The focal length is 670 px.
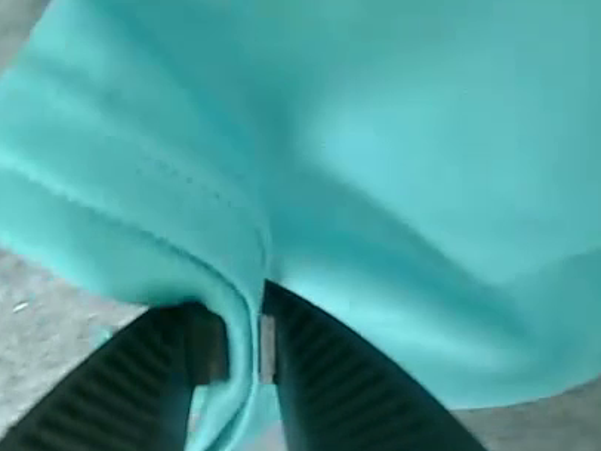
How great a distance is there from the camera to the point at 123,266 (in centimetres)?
13.7

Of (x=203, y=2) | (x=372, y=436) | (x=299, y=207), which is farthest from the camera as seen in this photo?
(x=299, y=207)

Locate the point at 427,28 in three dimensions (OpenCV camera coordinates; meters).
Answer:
(0.027, -0.042, 0.143)

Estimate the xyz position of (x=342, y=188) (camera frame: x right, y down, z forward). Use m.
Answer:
(0.010, -0.009, 0.162)

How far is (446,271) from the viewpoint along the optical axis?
17.3 cm

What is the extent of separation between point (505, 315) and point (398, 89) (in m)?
0.069

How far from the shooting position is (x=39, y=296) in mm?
173

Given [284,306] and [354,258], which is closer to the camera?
[284,306]

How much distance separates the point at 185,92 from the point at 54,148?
0.097 ft

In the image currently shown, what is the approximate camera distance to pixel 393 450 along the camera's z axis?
8.9 cm

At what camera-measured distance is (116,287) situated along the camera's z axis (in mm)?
137

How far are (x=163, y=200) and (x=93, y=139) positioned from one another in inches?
0.75

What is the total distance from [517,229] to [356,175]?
0.043 meters

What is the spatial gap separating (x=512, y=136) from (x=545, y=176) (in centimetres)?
1.4

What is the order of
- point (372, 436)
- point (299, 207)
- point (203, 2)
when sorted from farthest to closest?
point (299, 207)
point (203, 2)
point (372, 436)

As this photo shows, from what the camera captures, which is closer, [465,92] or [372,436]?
[372,436]

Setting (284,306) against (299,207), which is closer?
(284,306)

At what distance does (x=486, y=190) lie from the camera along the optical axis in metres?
0.163

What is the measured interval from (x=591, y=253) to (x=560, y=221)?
14 mm

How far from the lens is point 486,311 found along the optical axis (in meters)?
0.178

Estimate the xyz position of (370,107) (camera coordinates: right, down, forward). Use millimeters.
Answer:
(16, -27, 151)

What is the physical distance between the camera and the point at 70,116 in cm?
13.5

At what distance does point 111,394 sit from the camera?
0.098 metres
